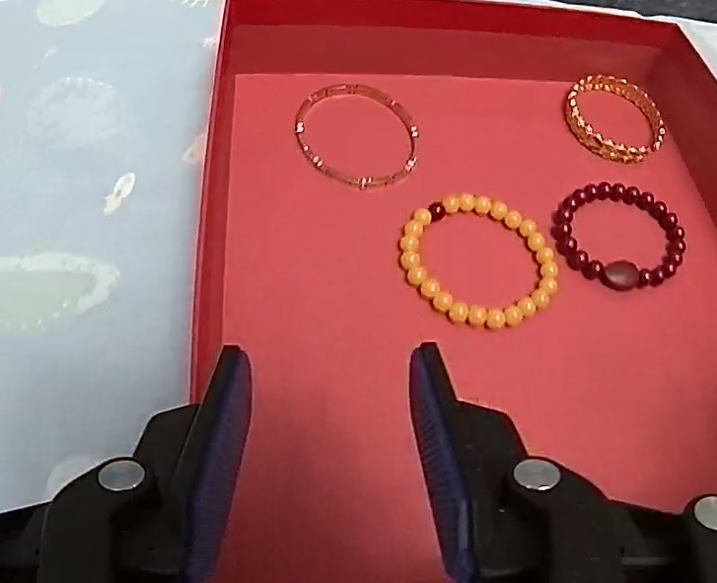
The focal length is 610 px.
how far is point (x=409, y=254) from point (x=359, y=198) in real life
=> 1.4 inches
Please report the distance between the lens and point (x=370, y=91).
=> 11.0 inches
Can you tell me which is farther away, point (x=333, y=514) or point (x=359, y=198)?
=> Point (x=359, y=198)
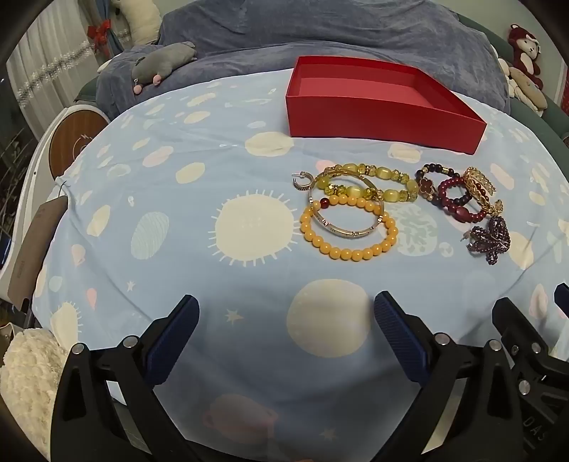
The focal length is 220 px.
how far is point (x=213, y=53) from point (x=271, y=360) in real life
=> 59.8 inches
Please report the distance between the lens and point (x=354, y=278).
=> 5.1 inches
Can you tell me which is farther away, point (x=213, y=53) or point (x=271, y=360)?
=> Point (x=213, y=53)
